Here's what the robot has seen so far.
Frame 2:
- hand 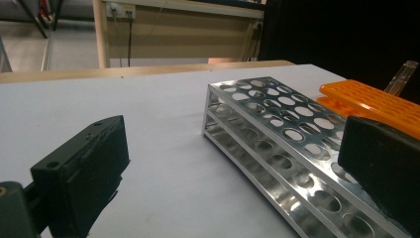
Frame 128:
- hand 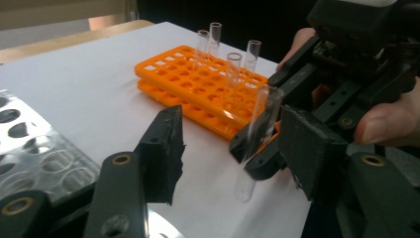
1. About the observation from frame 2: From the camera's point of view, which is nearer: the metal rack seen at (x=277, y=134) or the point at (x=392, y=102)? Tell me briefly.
The closer one is the metal rack seen at (x=277, y=134).
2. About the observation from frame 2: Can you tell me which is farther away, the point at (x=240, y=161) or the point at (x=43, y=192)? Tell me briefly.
The point at (x=240, y=161).
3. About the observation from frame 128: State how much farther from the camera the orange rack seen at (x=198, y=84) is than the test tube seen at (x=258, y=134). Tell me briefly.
I'd say 15.3 cm.
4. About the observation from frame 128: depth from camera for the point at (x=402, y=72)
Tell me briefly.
The camera is 13.2 cm from the point at (x=402, y=72).
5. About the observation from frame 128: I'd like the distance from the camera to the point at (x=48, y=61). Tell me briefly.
It's 37.7 cm away.
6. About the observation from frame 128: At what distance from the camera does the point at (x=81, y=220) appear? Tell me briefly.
The depth is 6.2 cm.
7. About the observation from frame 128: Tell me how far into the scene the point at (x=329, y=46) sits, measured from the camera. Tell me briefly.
15.6 cm or so.
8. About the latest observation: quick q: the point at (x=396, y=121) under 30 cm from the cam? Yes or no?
yes
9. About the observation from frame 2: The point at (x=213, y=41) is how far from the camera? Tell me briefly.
Close to 177.6 cm.
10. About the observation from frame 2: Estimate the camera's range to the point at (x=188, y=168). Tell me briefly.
Around 22.5 cm.
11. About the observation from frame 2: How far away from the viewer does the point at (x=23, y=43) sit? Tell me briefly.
Its depth is about 235.7 cm.
